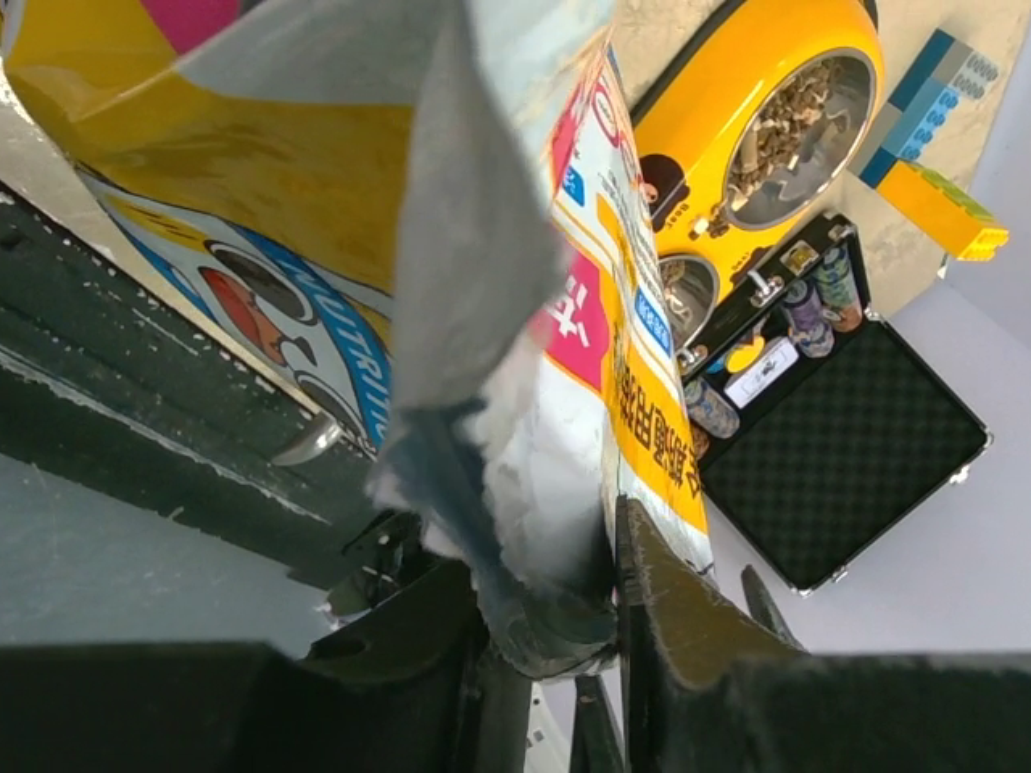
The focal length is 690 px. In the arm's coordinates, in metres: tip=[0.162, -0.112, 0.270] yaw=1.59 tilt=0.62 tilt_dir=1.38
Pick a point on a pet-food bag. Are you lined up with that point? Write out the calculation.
Pet-food bag: pixel (255, 242)
Where the gripper would land if lowered vertically: (215, 3)
Gap right in the image ≈ -0.031 m (measured in the arm's xy plane; from this camera angle, the point appears right of the landing spot)
Gap up in the image ≈ 0.044 m (measured in the arm's xy plane; from this camera angle, the point appears below the landing spot)
Image right, in the arm's axes = (cos(yaw), sin(yaw)) = (cos(1.59), sin(1.59)) = (-0.019, 1.000)
Image up, in the arm's axes = (-sin(yaw), cos(yaw)) = (-1.000, -0.019)
Move = gap right · image right + gap up · image up = -0.031 · (-0.019, 1.000) + 0.044 · (-1.000, -0.019) = (-0.043, -0.032) m
New position = tip + move = (0.162, -0.112) + (-0.043, -0.032) = (0.119, -0.144) m
Length of the move = √((-0.043)² + (-0.032)²) = 0.054 m
Lined up (within 0.02 m)? 0.054 ≥ 0.02, so no
